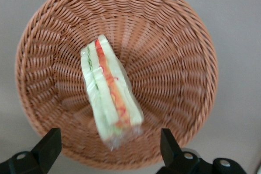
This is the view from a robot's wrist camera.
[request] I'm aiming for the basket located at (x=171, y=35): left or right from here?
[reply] right
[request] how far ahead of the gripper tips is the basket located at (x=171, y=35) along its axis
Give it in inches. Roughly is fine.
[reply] about 5 in
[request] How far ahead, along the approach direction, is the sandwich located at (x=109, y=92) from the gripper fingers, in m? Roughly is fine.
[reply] about 0.04 m
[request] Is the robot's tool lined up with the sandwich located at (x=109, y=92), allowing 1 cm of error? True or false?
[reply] false
